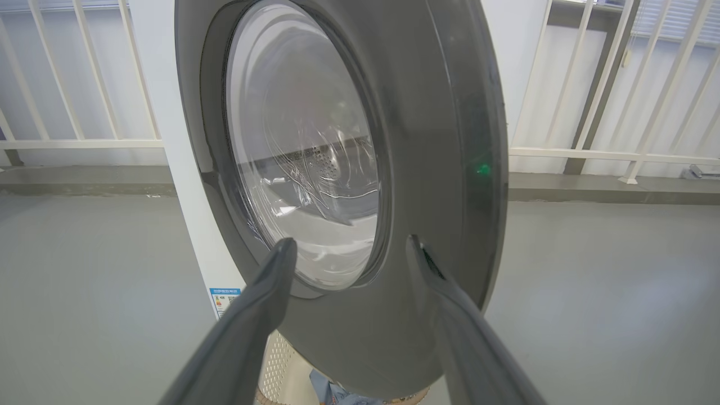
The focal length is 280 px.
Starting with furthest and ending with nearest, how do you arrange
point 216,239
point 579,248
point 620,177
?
point 620,177 → point 579,248 → point 216,239

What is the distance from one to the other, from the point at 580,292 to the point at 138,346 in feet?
3.791

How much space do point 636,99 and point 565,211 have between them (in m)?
0.665

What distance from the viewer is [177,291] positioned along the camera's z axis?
751 millimetres

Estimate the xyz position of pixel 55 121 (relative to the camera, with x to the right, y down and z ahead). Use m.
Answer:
(-1.397, -0.359, 1.201)

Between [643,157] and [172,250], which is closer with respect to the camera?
[172,250]

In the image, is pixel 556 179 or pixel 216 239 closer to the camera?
pixel 216 239

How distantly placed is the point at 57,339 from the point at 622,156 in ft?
7.501

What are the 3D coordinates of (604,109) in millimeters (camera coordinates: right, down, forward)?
(1227, -451, 1339)

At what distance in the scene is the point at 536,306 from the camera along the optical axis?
29.16 inches

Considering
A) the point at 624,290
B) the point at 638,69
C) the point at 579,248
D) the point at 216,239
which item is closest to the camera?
the point at 216,239

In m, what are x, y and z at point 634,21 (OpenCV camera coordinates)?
(1.190, -0.775, 1.118)

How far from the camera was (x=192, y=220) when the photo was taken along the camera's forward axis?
507 millimetres

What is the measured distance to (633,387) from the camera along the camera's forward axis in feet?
1.761

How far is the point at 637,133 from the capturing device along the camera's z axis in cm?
136.7

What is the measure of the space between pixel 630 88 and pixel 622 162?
16.61 inches

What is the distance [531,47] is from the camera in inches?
47.12

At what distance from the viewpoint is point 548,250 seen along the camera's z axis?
99.0 cm

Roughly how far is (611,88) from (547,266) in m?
1.028

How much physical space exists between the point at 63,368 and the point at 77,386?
7.0cm

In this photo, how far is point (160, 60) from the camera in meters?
0.391

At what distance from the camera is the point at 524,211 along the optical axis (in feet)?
4.218

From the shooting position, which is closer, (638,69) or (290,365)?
(290,365)
